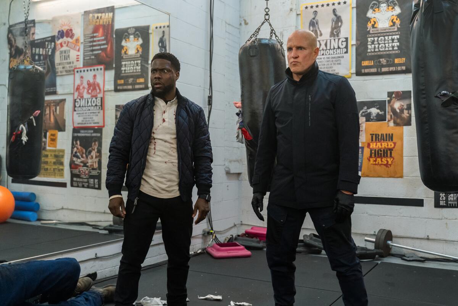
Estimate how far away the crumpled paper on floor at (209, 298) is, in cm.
295.7
